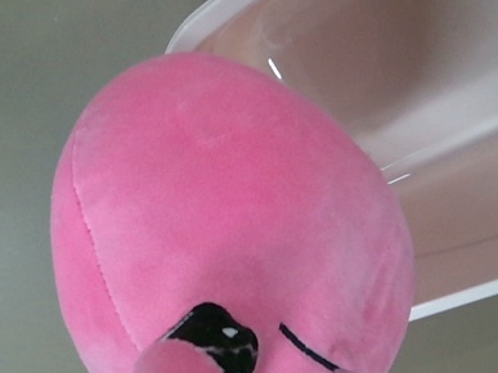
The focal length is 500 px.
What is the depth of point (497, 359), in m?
0.520
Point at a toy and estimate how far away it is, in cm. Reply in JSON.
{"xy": [207, 185], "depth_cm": 18.9}
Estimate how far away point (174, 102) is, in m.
0.203
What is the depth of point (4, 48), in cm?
42.9
